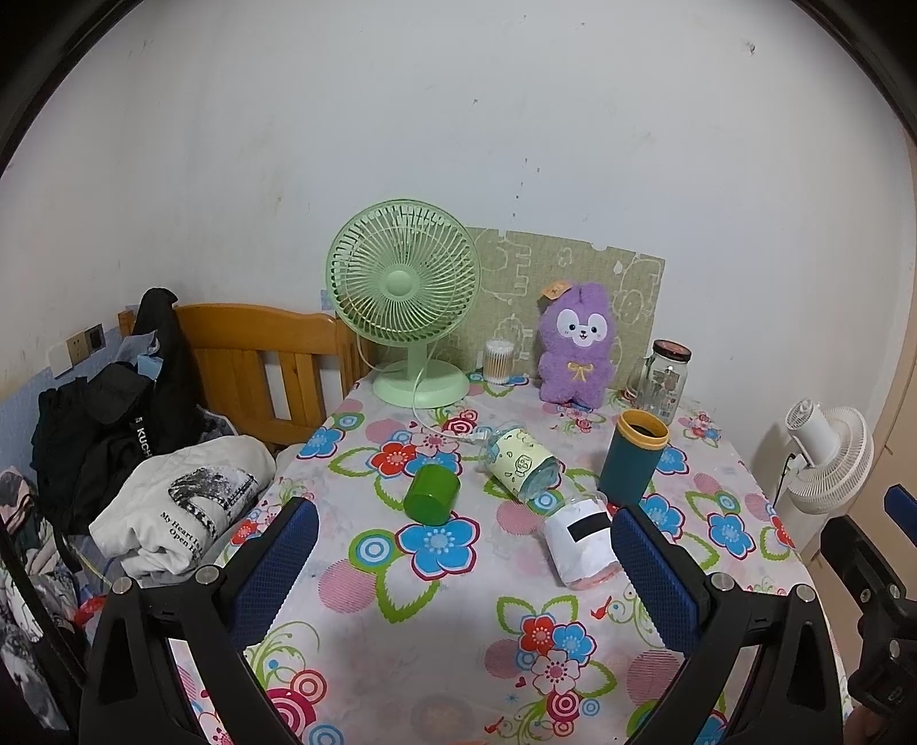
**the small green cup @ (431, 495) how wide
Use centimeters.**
Approximately 5.0 cm.

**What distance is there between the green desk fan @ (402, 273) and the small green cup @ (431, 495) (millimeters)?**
approx 281 mm

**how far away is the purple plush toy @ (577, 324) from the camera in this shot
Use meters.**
Depth: 0.579 m.

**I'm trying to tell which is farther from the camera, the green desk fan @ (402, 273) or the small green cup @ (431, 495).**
The green desk fan is farther.

